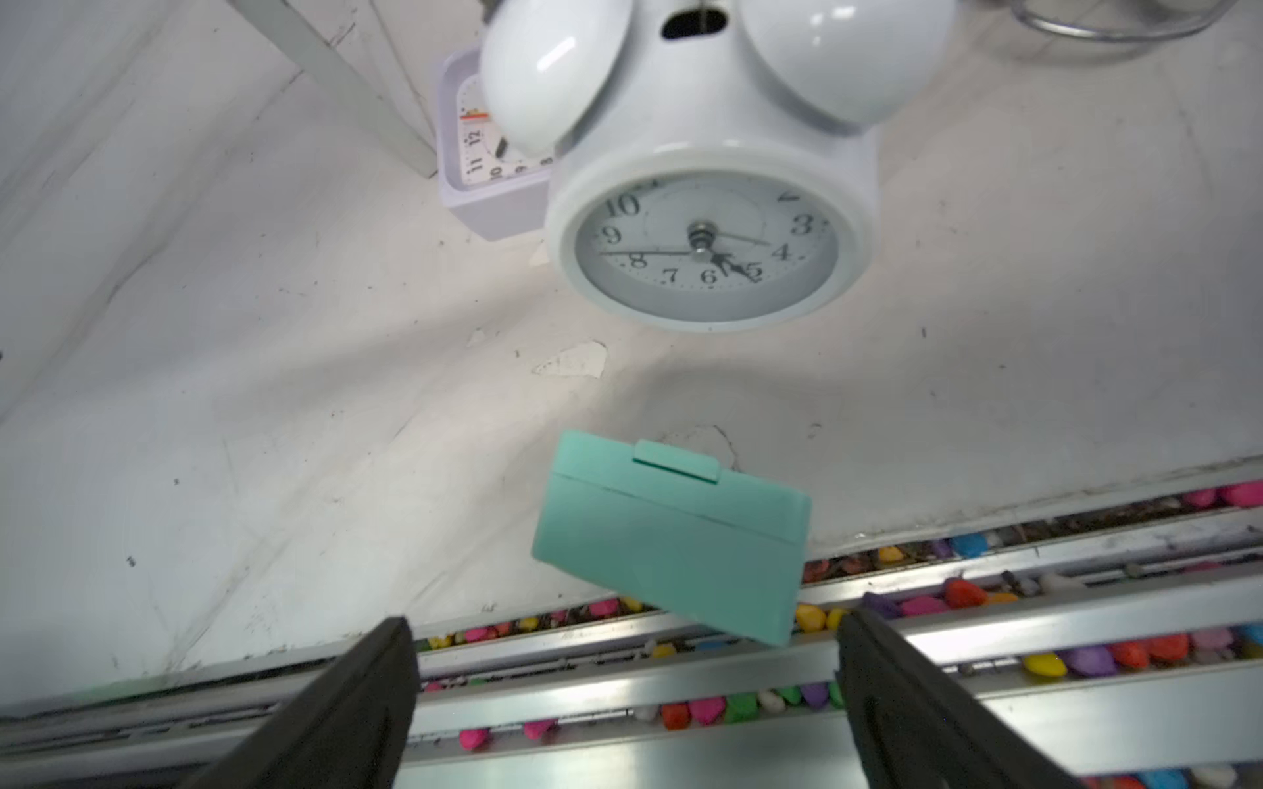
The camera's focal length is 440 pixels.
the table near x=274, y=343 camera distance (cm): 24.2
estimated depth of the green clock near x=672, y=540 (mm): 109
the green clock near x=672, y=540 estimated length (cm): 6.5
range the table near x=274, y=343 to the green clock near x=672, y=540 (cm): 25.0
